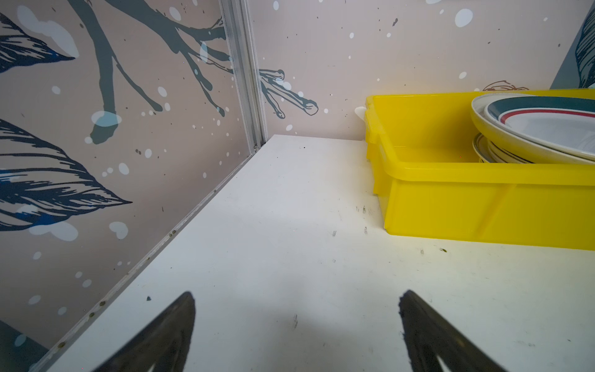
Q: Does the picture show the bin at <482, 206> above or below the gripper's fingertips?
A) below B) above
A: B)
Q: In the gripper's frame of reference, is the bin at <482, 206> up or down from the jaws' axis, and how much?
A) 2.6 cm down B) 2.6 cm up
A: A)
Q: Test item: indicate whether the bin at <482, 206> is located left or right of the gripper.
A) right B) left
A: A)
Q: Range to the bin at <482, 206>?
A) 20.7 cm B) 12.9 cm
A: A)
